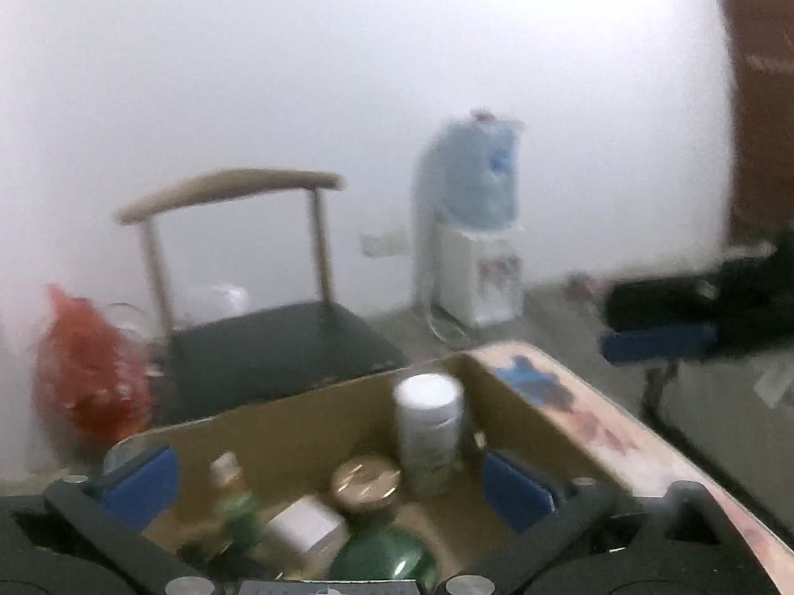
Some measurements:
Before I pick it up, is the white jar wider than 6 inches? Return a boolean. false
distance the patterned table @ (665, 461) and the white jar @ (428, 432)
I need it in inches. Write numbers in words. eleven inches
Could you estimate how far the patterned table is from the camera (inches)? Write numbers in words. sixteen inches
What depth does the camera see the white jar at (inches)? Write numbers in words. sixteen inches
